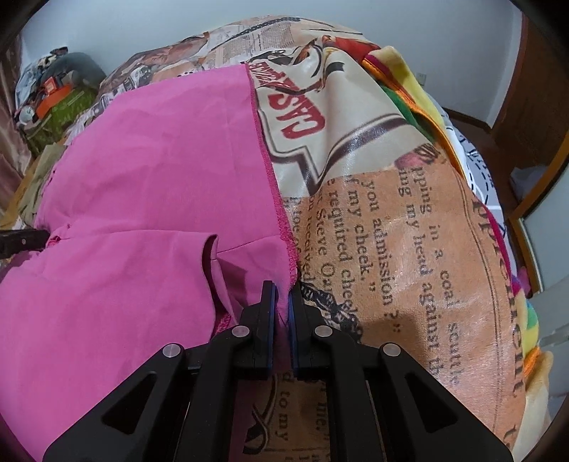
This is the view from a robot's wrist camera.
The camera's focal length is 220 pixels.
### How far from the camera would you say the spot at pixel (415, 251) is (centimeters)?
10.1 cm

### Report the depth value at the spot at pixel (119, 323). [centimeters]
8.4 cm

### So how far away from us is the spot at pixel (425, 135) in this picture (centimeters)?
17.6 cm

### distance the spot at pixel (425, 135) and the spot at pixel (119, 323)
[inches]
11.7 in

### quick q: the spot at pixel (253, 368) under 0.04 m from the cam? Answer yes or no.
No

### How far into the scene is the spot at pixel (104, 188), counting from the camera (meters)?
0.115 m

